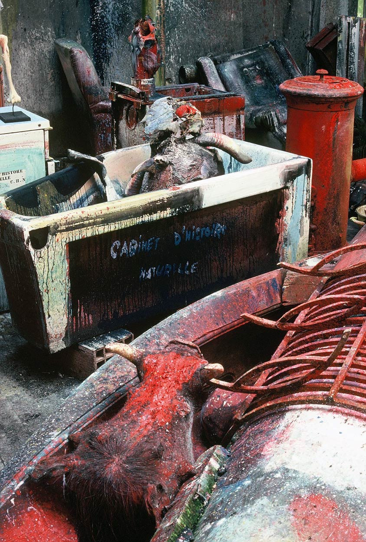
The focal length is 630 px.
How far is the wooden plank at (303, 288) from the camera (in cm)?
310.4
